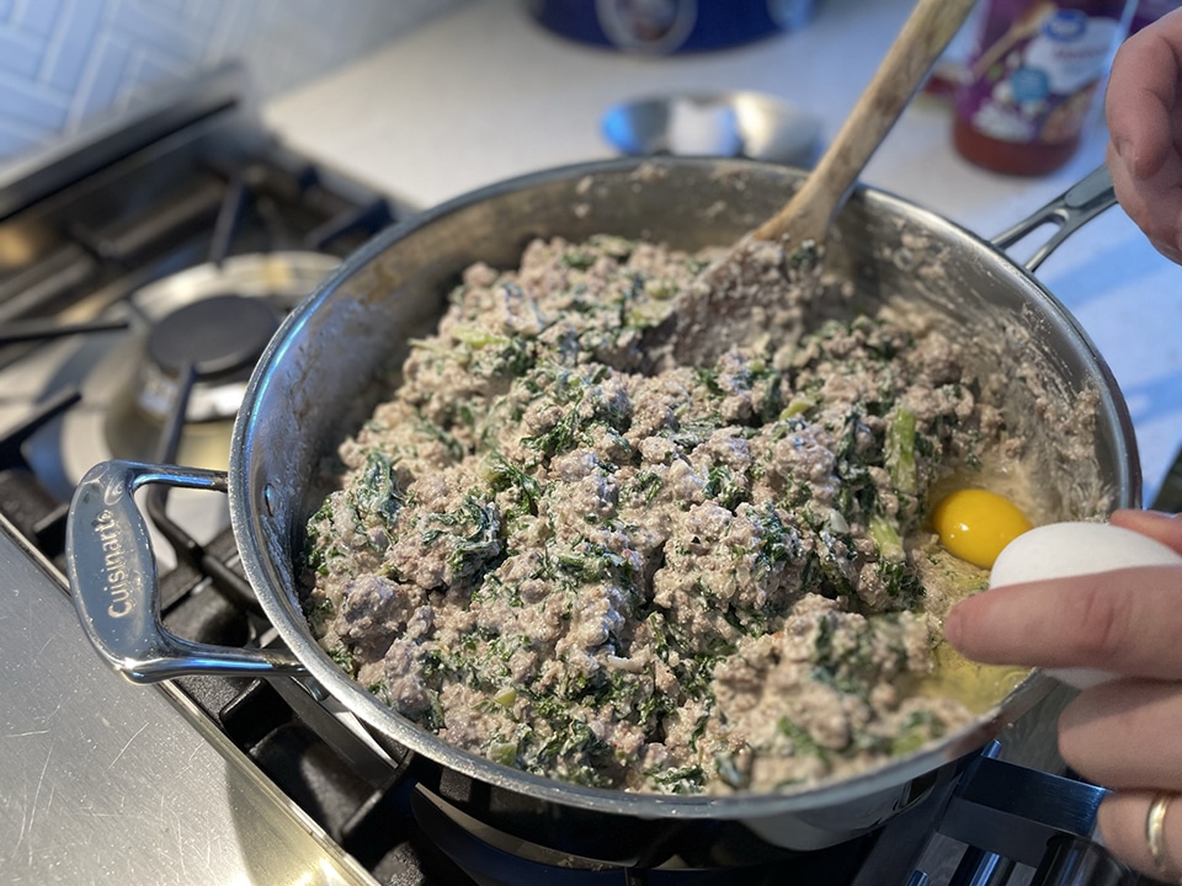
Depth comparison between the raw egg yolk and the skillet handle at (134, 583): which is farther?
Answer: raw egg yolk
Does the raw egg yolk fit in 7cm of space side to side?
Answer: yes
